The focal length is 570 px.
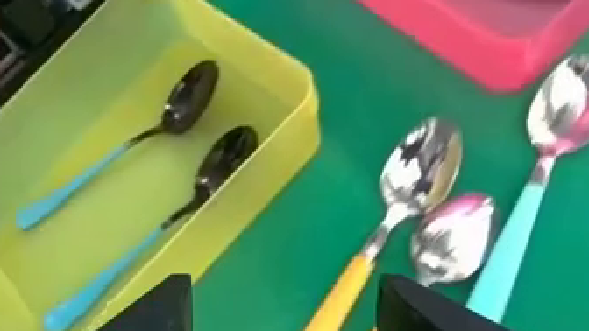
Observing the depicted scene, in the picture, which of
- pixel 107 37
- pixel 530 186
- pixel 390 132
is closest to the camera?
pixel 530 186

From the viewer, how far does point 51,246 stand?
1.352ft

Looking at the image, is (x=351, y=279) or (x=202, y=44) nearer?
(x=351, y=279)

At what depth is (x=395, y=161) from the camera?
0.356 meters

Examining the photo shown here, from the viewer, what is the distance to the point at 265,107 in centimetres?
41.2

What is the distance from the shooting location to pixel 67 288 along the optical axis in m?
0.393

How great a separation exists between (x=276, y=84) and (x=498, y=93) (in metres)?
0.143

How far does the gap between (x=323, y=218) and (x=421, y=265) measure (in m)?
0.070

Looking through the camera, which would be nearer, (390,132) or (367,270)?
(367,270)

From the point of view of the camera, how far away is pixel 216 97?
16.93 inches

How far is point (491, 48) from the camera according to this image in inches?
12.89

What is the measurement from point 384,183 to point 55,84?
0.248 meters

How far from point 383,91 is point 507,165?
0.095m

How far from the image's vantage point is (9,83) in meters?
0.482

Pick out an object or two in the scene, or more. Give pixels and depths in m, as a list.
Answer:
- yellow-green tray (274, 79): 0.386 m
- blue-handled spoon (525, 211): 0.328 m
- pink tray (512, 44): 0.312 m

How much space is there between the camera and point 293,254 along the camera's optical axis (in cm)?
36.3

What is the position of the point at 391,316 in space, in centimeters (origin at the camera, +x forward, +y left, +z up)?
(9.9, -1.7, -2.6)

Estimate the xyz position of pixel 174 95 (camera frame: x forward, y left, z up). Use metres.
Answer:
(0.423, 0.090, 0.052)
